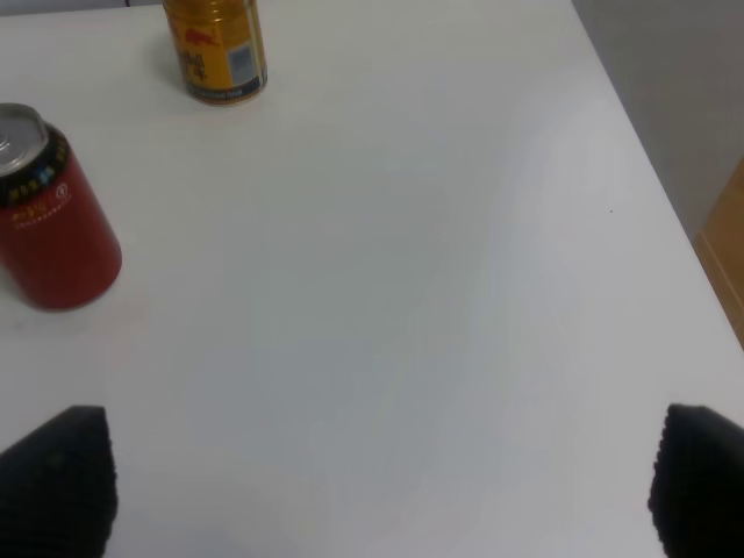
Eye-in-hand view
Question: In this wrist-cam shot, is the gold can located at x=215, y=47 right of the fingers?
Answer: no

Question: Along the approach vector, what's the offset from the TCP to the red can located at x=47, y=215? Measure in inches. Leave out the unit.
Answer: 10.3

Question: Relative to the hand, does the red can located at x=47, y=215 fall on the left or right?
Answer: left

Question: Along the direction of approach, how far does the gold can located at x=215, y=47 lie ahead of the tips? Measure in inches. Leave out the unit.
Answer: 16.9

